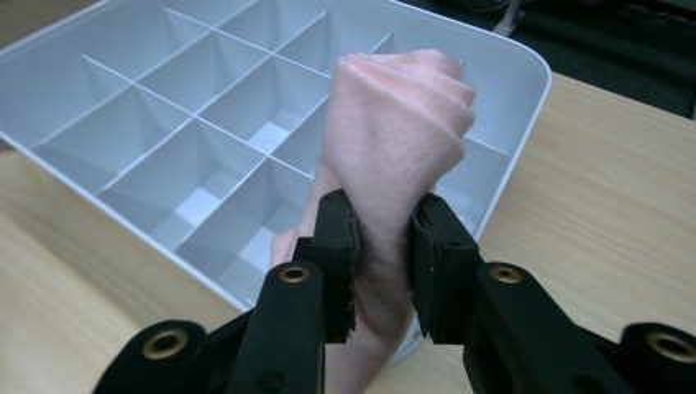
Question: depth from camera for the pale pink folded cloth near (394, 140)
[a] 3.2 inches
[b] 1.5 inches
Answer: a

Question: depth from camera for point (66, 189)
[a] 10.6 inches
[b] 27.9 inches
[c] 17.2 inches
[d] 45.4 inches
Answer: a

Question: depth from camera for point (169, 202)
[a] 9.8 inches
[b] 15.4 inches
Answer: a

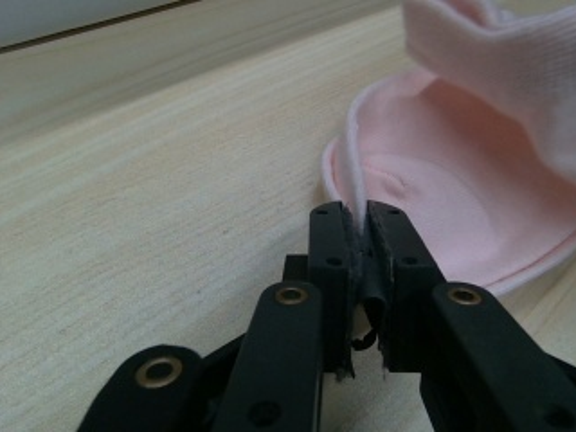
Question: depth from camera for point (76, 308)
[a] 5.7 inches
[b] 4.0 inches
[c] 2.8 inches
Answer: b

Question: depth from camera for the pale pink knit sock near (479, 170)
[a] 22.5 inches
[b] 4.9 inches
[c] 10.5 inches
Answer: b

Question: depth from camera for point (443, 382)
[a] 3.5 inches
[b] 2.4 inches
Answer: b

